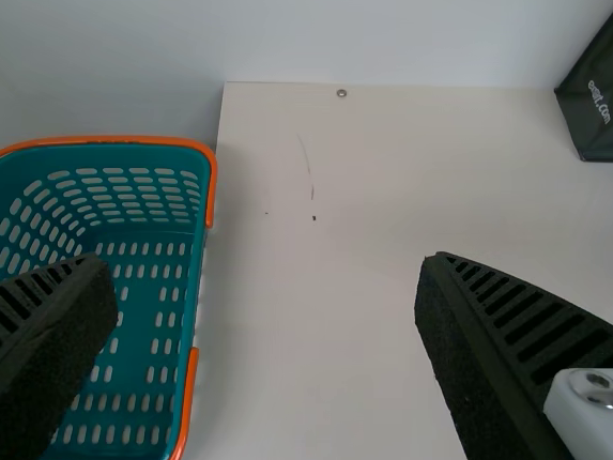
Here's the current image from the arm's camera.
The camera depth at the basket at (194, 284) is thirty-nine centimetres.
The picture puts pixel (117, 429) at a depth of fifty-one centimetres.
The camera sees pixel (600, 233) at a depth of fifty centimetres.
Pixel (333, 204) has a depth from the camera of fifty-one centimetres.
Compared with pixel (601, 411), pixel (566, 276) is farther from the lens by forty-two centimetres.
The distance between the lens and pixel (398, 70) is fifty-nine centimetres.
